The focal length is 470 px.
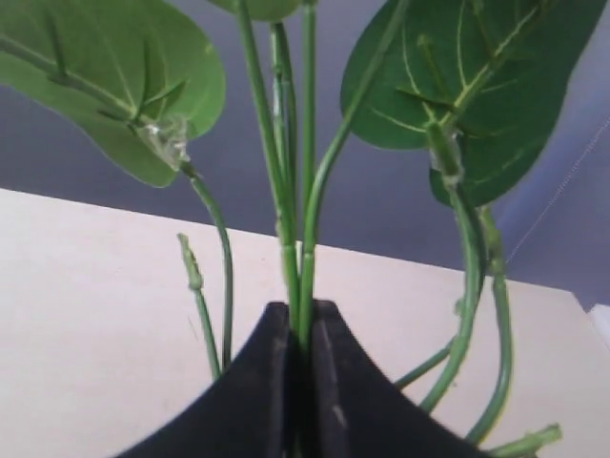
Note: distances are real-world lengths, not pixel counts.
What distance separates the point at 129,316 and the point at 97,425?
9.6 centimetres

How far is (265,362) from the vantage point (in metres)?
0.086

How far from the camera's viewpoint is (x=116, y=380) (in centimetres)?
37.3

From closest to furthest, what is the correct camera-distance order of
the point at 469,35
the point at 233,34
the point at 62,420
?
1. the point at 469,35
2. the point at 62,420
3. the point at 233,34

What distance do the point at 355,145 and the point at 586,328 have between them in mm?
427

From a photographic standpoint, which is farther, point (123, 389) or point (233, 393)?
point (123, 389)

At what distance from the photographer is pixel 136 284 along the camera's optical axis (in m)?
0.445

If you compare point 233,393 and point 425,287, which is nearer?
point 233,393

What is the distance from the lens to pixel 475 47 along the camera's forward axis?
0.114 metres

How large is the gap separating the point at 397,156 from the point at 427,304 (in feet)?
1.133

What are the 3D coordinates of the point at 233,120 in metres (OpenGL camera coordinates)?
(-0.119, 0.153, -0.789)

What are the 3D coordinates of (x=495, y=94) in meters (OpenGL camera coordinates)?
(0.049, 0.030, -0.122)

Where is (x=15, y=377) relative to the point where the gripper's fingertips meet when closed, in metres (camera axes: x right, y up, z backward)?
(-0.214, -0.092, -0.233)

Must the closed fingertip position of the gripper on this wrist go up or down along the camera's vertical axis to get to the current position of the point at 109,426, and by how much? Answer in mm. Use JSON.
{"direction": "down", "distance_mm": 124}

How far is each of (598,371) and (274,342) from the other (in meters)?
0.574

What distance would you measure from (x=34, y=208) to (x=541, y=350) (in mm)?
566

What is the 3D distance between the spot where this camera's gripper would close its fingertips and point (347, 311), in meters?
0.385

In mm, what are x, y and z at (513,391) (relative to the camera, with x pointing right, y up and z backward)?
(211, -181, -478)

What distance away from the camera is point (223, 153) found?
826mm

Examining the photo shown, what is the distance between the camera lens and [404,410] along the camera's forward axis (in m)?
0.071

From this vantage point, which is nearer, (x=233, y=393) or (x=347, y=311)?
(x=233, y=393)

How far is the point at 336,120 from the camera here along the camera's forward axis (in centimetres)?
77.7

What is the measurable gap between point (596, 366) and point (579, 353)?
2.1 centimetres

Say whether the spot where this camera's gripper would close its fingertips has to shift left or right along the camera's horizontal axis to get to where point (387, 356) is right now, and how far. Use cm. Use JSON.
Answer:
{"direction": "right", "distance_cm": 8.3}

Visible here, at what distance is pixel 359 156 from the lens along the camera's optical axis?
81.8 centimetres

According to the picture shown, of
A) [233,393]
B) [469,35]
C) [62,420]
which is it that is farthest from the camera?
[62,420]

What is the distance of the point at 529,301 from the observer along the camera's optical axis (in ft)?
1.955
